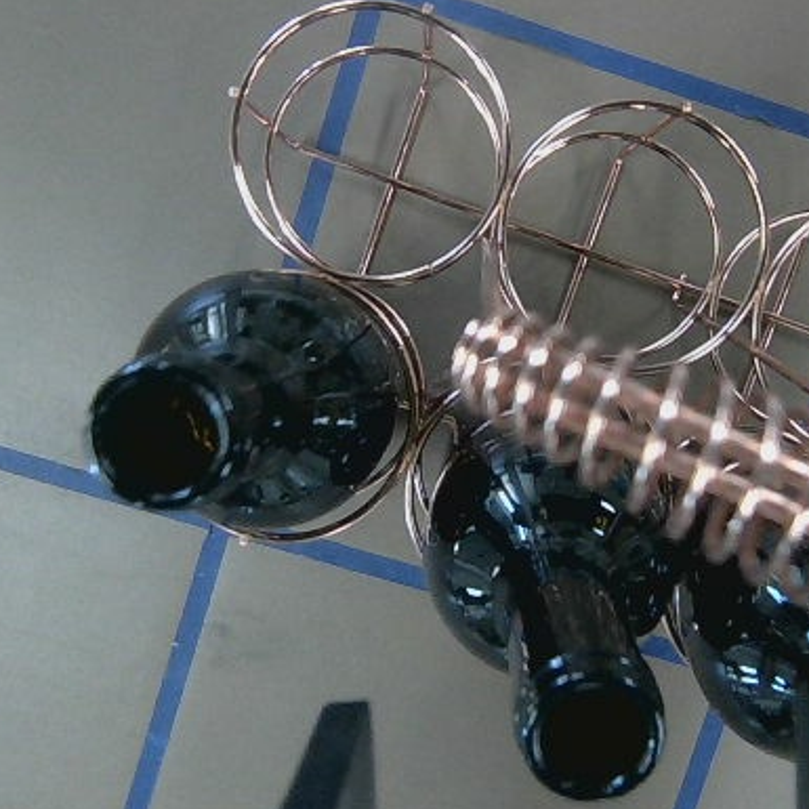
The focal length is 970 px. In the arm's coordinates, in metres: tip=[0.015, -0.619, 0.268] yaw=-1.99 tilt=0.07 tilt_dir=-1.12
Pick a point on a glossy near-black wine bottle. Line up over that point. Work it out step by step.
Glossy near-black wine bottle: at (259, 404)
Going straight down, the gripper lands at: (573, 710)
Offset right in the picture ≈ -0.058 m
Offset up in the picture ≈ 0.055 m
Picture right, in the arm's axes = (cos(yaw), sin(yaw)) = (cos(-1.99), sin(-1.99)) = (-0.407, -0.913)
Picture up, in the arm's axes = (-sin(yaw), cos(yaw)) = (0.913, -0.407)
Move = offset right × picture right + offset up × picture up = -0.058 × (-0.407, -0.913) + 0.055 × (0.913, -0.407) = (0.074, 0.031) m
Goal = tip + move = (0.015, -0.619) + (0.074, 0.031) = (0.089, -0.588) m
Distance to move = √(0.074² + 0.031²) = 0.080 m
Lined up before moving (within 0.02 m)? 0.080 ≥ 0.02, so no
